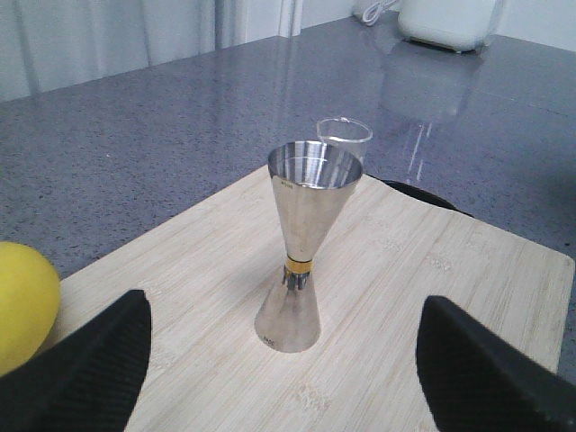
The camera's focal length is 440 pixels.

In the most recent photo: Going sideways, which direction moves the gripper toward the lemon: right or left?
left

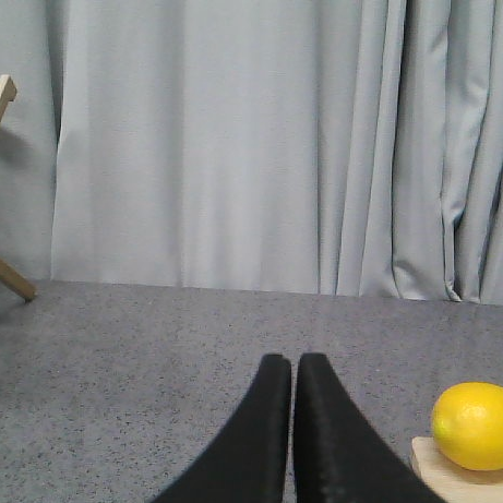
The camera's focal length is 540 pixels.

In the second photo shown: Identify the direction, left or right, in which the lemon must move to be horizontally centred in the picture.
left

